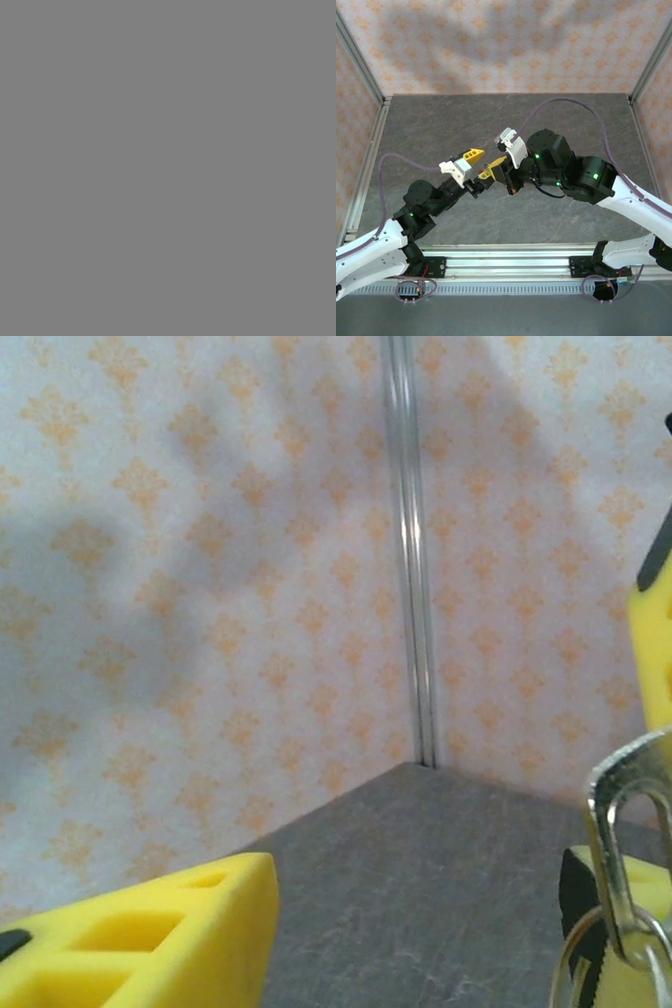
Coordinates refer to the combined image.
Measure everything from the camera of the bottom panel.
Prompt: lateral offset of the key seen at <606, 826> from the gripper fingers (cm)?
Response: 2.0cm to the right.

